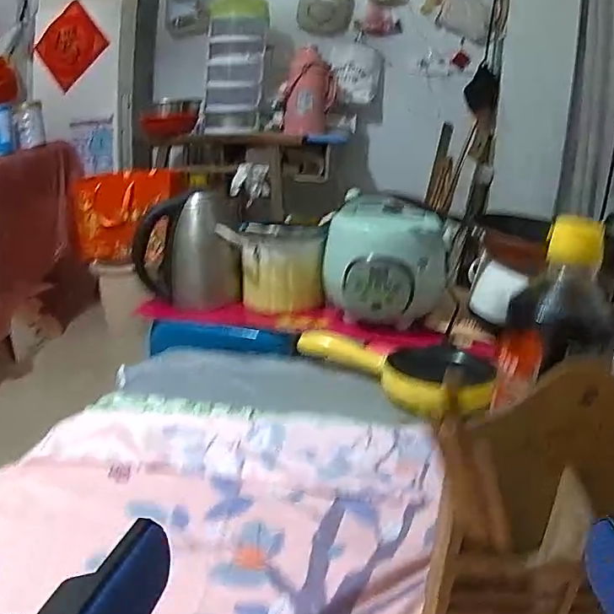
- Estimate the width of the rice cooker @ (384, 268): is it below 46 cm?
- Yes
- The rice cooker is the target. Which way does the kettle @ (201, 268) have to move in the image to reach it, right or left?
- Right
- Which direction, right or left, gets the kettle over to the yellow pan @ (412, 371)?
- Right
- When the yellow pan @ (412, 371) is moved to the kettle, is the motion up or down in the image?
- Up
